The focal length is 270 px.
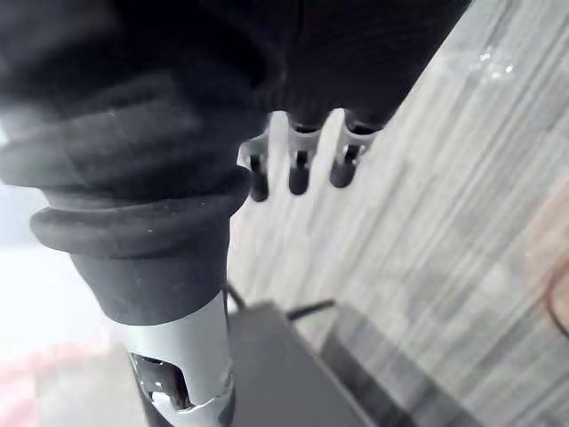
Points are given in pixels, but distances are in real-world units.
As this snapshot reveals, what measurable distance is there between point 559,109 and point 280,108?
585 mm

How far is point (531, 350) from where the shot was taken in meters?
0.480

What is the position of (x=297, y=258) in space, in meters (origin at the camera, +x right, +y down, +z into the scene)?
(0.074, 0.122, 0.959)

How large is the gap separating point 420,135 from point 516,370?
0.505 m

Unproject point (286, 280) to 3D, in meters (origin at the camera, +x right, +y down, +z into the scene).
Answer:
(0.038, 0.215, 1.021)

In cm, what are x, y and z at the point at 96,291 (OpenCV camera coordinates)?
(-4.1, 1.5, 6.0)

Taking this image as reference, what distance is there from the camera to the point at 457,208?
552 millimetres

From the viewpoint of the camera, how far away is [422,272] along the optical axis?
62.2cm

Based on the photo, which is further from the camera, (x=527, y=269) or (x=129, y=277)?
(x=527, y=269)

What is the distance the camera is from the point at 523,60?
44.3cm

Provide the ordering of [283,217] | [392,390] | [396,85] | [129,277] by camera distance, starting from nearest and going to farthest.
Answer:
[129,277] → [396,85] → [392,390] → [283,217]

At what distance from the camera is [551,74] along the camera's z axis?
41.8cm

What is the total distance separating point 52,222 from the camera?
4.9 cm

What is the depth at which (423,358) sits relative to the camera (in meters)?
0.642

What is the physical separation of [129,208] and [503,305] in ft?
2.201

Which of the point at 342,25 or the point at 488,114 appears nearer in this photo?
the point at 342,25

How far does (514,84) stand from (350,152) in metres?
0.530

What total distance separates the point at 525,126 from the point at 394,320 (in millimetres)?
498

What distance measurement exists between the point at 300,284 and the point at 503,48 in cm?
79.4

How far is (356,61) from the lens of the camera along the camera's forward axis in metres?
0.068

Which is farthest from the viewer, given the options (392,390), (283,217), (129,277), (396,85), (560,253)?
(283,217)

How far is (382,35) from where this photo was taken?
0.061 meters

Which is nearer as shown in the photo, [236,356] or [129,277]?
[129,277]
